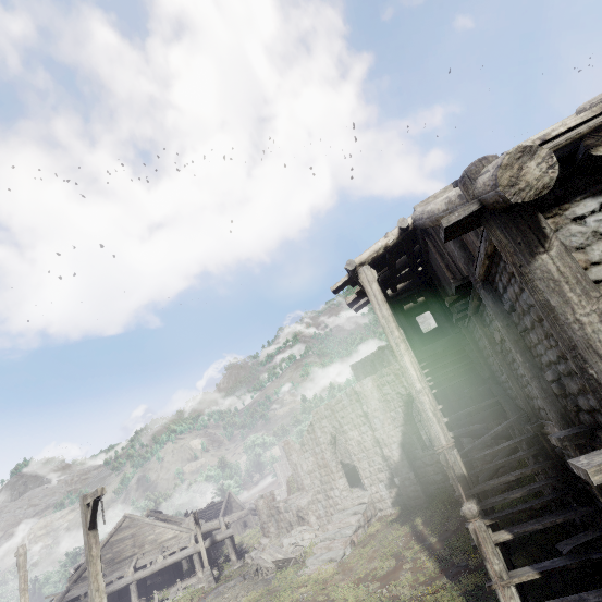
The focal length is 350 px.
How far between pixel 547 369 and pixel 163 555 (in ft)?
100

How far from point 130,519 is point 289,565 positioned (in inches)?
607

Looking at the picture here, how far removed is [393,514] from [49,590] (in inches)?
4103

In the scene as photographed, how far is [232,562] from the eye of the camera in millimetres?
26151

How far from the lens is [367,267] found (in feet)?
32.5

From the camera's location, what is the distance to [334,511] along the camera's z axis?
23017 mm

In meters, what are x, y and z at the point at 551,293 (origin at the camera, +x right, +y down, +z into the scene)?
(2.63, -0.08, 3.51)

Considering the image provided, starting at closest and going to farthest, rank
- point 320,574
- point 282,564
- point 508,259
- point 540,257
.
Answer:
1. point 540,257
2. point 508,259
3. point 320,574
4. point 282,564

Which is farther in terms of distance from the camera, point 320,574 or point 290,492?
point 290,492

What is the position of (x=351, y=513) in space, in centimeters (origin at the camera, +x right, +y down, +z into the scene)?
(299, 1254, 2034)

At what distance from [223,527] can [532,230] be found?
102ft

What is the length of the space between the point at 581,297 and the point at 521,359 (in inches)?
101

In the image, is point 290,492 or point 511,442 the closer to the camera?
point 511,442

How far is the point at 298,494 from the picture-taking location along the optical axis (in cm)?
3034

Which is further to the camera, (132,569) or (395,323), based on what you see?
(132,569)

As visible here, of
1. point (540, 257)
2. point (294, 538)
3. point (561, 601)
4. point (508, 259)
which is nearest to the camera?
point (540, 257)

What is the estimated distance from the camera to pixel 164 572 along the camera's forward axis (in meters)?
27.0

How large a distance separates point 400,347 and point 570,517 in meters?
4.55

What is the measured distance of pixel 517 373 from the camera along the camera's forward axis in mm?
7148

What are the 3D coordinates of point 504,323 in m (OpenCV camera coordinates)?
(3.48, 0.40, 5.75)

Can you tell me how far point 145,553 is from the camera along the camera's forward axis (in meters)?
27.4

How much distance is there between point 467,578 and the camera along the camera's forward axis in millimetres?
10788

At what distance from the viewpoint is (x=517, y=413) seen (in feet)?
28.4
